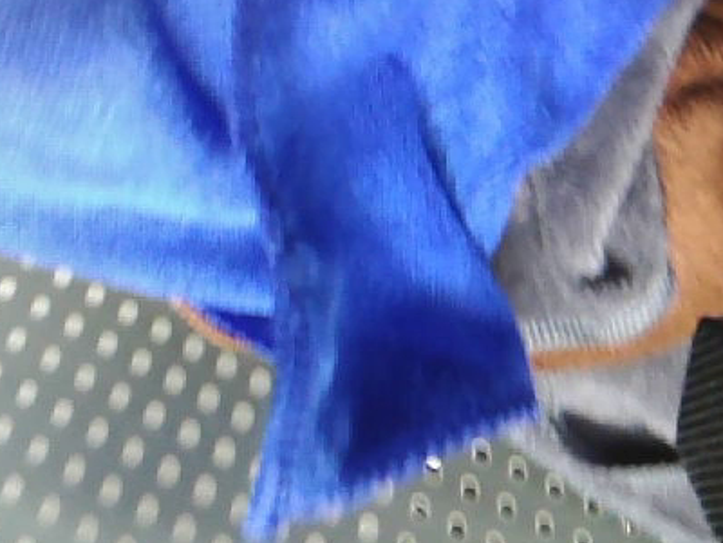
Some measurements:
> Where should a robot be, right or left of the grey perforated basket at (120, 482), to pull it away from the side edge of the picture it's nearest?
Right.
> Would the grey perforated basket at (120, 482) mostly fit inside a crop of the image's right half?
No.
